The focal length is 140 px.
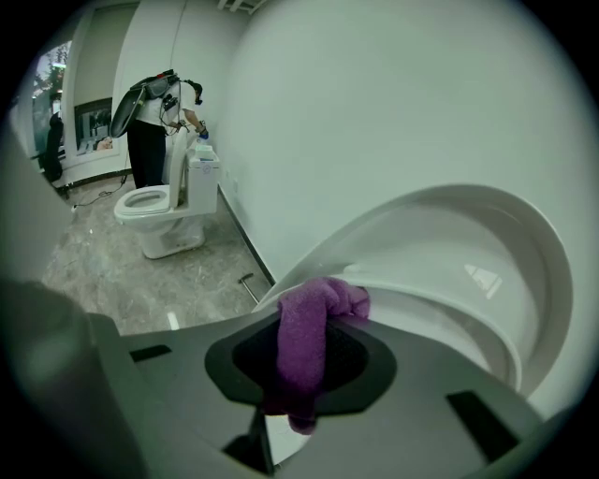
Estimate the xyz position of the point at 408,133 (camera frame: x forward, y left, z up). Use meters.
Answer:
(0.290, -0.304, 0.304)

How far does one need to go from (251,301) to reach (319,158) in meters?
0.93

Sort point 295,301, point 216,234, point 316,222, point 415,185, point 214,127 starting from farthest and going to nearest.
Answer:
point 214,127, point 216,234, point 316,222, point 415,185, point 295,301

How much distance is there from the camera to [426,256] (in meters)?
0.12

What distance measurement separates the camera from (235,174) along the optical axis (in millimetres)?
1189

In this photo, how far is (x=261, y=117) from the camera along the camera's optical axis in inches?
29.71

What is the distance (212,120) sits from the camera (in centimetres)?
166.9

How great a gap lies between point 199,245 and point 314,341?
1262 mm

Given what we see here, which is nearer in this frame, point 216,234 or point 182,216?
point 182,216

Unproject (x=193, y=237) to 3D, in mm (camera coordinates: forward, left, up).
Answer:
(966, 862, 19)

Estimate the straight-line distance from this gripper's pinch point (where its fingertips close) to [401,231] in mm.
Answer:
124

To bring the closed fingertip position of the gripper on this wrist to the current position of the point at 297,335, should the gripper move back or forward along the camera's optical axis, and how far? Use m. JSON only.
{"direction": "back", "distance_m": 0.026}

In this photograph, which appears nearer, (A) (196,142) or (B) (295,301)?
(B) (295,301)

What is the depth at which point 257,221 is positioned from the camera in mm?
1012

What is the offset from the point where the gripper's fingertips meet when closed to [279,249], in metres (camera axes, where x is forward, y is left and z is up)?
(0.761, 0.132, -0.008)

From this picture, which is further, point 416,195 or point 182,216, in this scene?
point 182,216

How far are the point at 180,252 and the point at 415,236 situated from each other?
4.402ft

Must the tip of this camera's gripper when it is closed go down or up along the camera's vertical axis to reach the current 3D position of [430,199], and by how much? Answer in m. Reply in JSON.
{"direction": "up", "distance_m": 0.088}

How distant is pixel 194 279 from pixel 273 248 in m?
0.61

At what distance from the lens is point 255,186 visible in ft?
3.12

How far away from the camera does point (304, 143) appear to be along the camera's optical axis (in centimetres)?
56.3

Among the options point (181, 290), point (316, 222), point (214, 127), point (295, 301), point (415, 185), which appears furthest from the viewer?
point (214, 127)

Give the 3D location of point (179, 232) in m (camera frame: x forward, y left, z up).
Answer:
(0.882, 0.933, 0.054)

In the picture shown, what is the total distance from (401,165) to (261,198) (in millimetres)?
807

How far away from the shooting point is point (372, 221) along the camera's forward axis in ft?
0.43

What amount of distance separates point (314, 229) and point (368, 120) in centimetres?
46.9

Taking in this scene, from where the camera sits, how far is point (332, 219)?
0.55 meters
